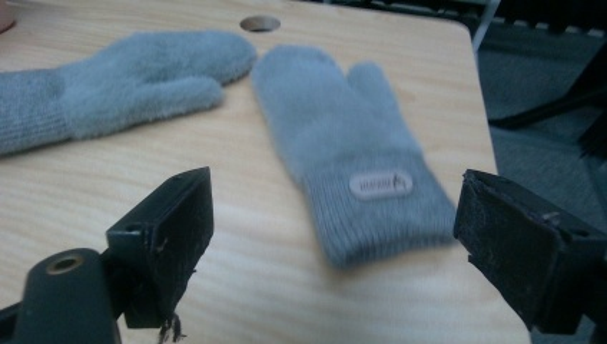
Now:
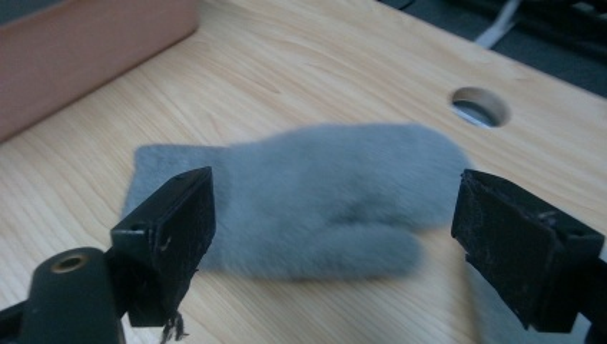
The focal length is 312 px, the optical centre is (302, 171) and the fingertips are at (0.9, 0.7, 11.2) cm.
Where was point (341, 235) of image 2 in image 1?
[155, 86]
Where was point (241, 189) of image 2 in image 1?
[73, 81]
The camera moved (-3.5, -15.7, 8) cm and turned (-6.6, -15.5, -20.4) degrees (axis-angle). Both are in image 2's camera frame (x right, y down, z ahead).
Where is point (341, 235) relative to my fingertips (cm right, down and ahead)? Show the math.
Match in image 1: (155, 86)
Lens distortion: small
With the camera's turn undone = (155, 86) rotated by (6.6, 15.5, 20.4) degrees = (286, 23)
Parallax in y = 23 - 235 = -212 px
Pixels from centre = 23 - 171 = -148 px
Depth = (focal length * move down - pixels from centre * move ahead) / parallax = (312 * (-15.7) - (-148) * 8) / (-212) = (-4898.4 - (-1184)) / (-212) = -3714.4 / (-212) = 17.5 cm
Right of the camera = (x - centre x) * depth / focal length = (341 - 302) * 17.5 / 312 = 2.2 cm
Down from the camera = (y - centre y) * depth / focal length = (235 - 171) * 17.5 / 312 = 3.6 cm
From the fingertips = (right, down, depth) - fingertips = (2.2, 3.6, 17.5) - (0.9, 0.7, 11.2) = (1.3, 2.9, 6.3) cm
Is that point where the fingertips would close? no
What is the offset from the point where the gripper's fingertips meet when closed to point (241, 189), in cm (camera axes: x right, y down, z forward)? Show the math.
Match in image 1: (73, 81)
Lens distortion: small
With the camera's turn undone = (73, 81) rotated by (6.6, 15.5, 20.4) degrees = (220, 0)
Parallax in y = 0 - 189 = -189 px
Pixels from centre = 0 - 171 = -171 px
Depth = (focal length * move down - pixels from centre * move ahead) / parallax = (312 * (-15.7) - (-171) * 8) / (-189) = (-4898.4 - (-1368)) / (-189) = -3530.4 / (-189) = 18.7 cm
Right of the camera = (x - centre x) * depth / focal length = (241 - 302) * 18.7 / 312 = -3.7 cm
Down from the camera = (y - centre y) * depth / focal length = (189 - 171) * 18.7 / 312 = 1.1 cm
From the fingertips = (right, down, depth) - fingertips = (-3.7, 1.1, 18.7) - (0.9, 0.7, 11.2) = (-4.6, 0.4, 7.5) cm
Is that point where the fingertips would close? no
